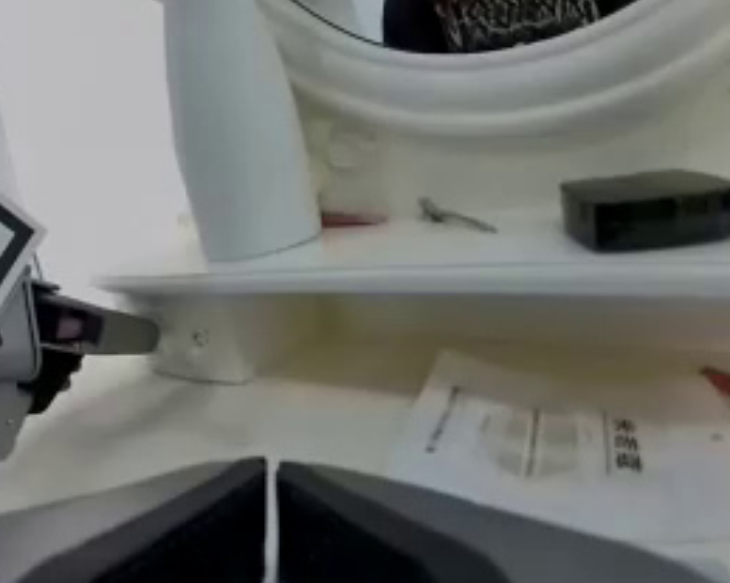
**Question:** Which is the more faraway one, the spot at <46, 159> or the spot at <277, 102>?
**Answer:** the spot at <46, 159>

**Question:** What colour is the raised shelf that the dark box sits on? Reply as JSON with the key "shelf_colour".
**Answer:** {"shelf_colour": "white"}

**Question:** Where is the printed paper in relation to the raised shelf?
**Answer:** below the shelf, on the tabletop

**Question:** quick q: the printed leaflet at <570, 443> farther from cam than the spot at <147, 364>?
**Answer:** no

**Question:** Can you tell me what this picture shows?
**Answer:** A robot gripper faces a white table with a raised shelf holding a tall pale object and a black box, with a printed sheet lying below and a white-framed mirror above.

